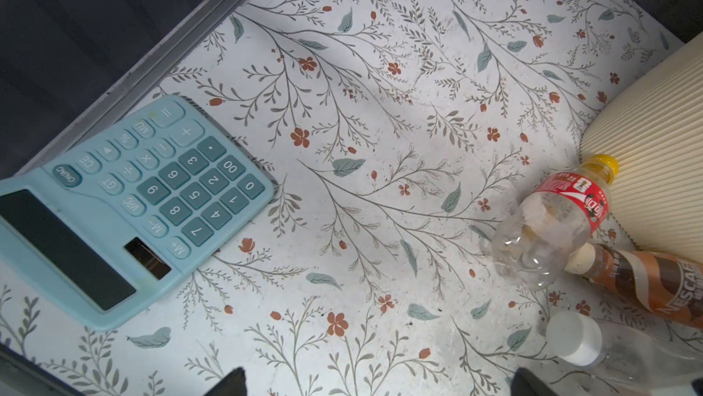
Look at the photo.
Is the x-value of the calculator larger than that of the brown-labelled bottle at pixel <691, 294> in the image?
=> No
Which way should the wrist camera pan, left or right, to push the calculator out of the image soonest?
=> Right
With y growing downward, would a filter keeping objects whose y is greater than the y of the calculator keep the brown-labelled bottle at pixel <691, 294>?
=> Yes
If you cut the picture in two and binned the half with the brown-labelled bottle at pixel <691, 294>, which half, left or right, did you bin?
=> Right
